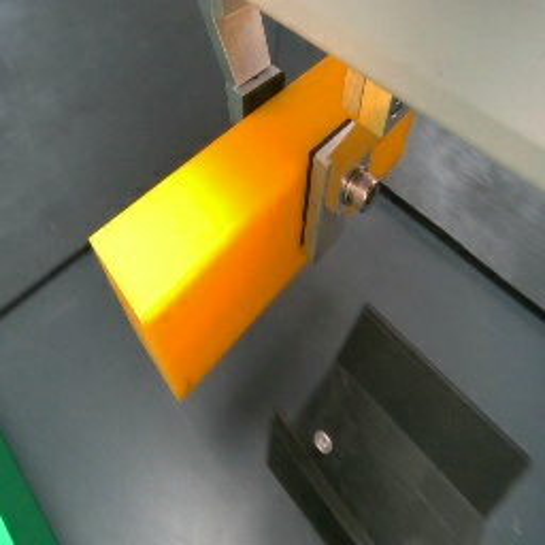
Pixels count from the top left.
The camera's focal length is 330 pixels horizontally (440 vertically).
Which one is more in the foreground, the spot at pixel (x=354, y=79) or the dark fixture at pixel (x=405, y=437)?

The spot at pixel (x=354, y=79).

Give the 3D distance separating the spot at pixel (x=156, y=460) and the rectangle at pixel (x=213, y=248).

165 mm.

Between the spot at pixel (x=439, y=399) and the dark fixture at pixel (x=405, y=437), how far is it?

31 mm.

How far into the scene is the spot at pixel (x=43, y=441), counting from the camera?

227 mm.

